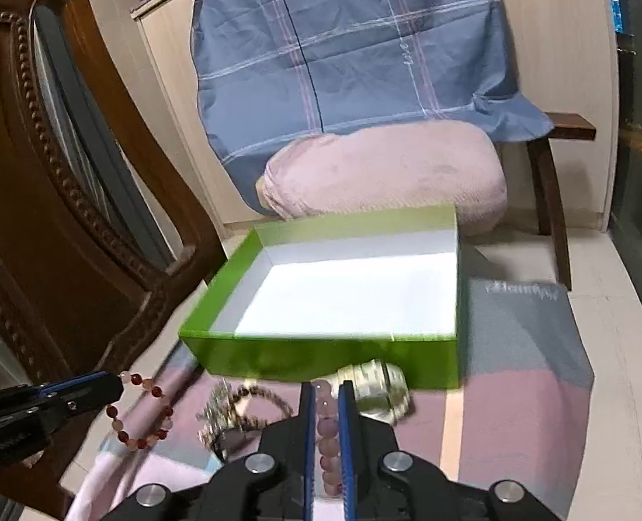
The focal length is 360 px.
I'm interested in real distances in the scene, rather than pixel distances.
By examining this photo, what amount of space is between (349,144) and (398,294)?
1.203 ft

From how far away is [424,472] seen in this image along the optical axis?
2.68 inches

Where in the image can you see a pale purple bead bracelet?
(326, 441)

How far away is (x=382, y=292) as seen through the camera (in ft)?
1.356

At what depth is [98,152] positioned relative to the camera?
1.095 meters

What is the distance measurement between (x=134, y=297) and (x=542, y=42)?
3.679 feet

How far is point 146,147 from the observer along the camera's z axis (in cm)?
38.9

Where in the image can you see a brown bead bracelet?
(264, 399)

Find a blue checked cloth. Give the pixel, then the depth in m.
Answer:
(351, 40), 0.886 m

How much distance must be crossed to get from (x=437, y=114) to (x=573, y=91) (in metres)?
0.445

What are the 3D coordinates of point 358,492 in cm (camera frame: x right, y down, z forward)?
(0.8, 5.1, 6.7)

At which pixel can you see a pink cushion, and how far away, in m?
[386, 173], 0.500 m

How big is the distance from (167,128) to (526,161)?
130.2 centimetres

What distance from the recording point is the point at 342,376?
26.2 centimetres

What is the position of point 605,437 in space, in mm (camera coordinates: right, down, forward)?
(583, 340, 491)

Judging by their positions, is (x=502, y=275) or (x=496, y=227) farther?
(x=496, y=227)

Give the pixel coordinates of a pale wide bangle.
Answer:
(384, 386)

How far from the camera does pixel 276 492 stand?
6.8 cm

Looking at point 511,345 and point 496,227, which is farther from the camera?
point 496,227

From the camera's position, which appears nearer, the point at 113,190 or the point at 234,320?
the point at 234,320

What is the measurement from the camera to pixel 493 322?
1.045ft

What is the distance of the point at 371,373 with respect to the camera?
0.257 metres
